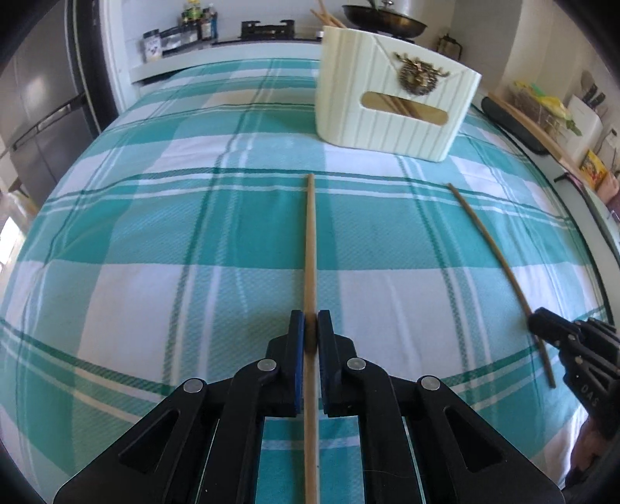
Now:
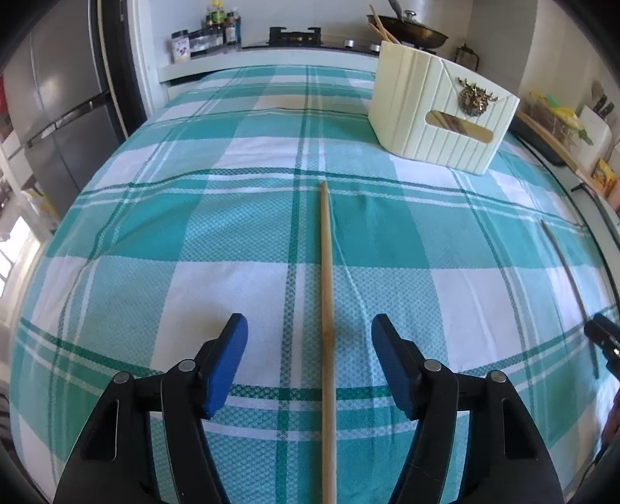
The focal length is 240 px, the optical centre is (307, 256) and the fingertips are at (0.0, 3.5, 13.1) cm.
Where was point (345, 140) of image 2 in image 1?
[279, 133]
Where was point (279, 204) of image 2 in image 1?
[190, 205]
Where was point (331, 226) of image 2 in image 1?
[231, 225]
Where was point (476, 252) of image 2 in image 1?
[411, 250]
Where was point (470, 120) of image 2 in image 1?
[417, 100]
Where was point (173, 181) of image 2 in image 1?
[112, 187]
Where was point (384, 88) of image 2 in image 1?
[322, 73]
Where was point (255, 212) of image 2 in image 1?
[167, 215]
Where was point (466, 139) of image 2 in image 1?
[415, 122]
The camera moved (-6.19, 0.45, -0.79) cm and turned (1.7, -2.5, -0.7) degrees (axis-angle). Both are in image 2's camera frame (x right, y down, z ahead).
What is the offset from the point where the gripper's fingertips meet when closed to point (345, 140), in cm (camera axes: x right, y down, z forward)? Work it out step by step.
Match in image 1: (279, 133)
Lens distortion: too large to triangulate
Depth ≈ 24.9 cm
Right of the camera ≈ 4.3 cm
Down from the camera ≈ -13.2 cm
From the fingertips = (right, down, depth) − fingertips = (4.3, -13.2, 24.9) − (0.0, 3.5, 13.1) = (4.3, -16.7, 11.8) cm
Between the fingers? no
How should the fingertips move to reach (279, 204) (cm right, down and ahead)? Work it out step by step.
Match in image 1: (190, 205)
Lens distortion: too large to triangulate
Depth ≈ 18.2 cm
Right of the camera ≈ -2.2 cm
Down from the camera ≈ -4.1 cm
From the fingertips = (right, down, depth) − fingertips = (-2.2, -4.1, 18.2) − (0.0, 3.5, 13.1) = (-2.2, -7.6, 5.1) cm
Between the fingers? no
